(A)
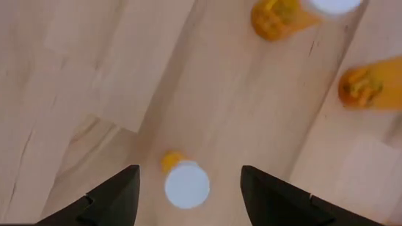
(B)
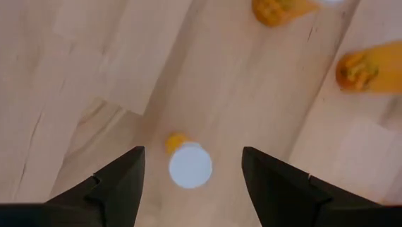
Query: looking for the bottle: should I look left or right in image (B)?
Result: right
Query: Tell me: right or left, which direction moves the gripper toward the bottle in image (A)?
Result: right
